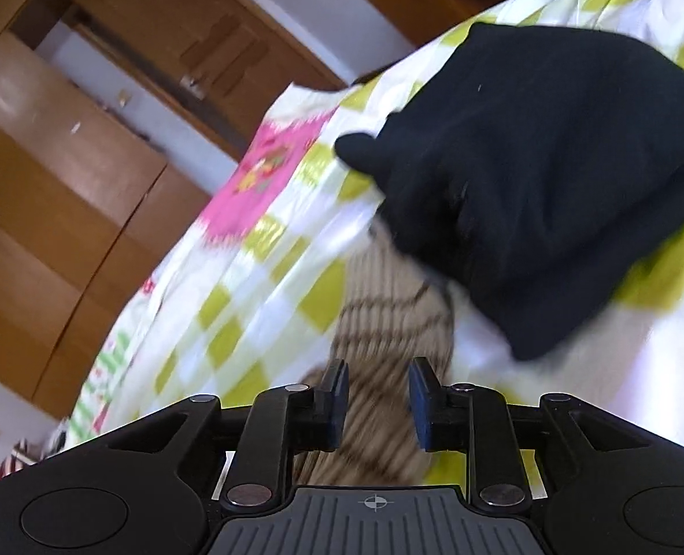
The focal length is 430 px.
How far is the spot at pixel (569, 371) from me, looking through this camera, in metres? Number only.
0.151
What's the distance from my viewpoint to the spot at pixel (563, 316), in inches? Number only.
5.8
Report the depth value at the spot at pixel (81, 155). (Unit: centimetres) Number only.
185.7
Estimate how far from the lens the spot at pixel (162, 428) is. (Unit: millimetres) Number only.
76
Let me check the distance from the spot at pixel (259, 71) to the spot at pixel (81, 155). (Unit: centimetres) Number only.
123.9
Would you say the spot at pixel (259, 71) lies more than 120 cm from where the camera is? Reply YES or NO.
YES
